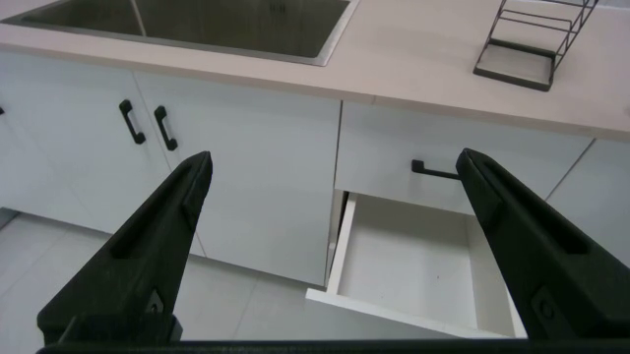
Q: what is distance of the open drawer located at (x=423, y=275) to the camera
(in mm)
A: 733 millimetres.
Q: Does the point at (x=87, y=79) lie farther from the camera than the point at (x=86, y=204)? Yes or no?
A: No.
Q: Give me the direct distance from the open drawer located at (x=423, y=275) to the point at (x=87, y=79). (in mm)
A: 814 millimetres.
Q: Along the viewing direction, how far away is the point at (x=498, y=223)? (in mm)
A: 104 millimetres.
Q: Estimate the camera's range to the point at (x=351, y=73). (in mm)
A: 540 millimetres.
Q: the depth at the point at (x=590, y=186)? (in mm)
A: 528 millimetres.
Q: How far into the scene is the point at (x=117, y=109), counting from the camera? (in mm)
A: 661 millimetres.
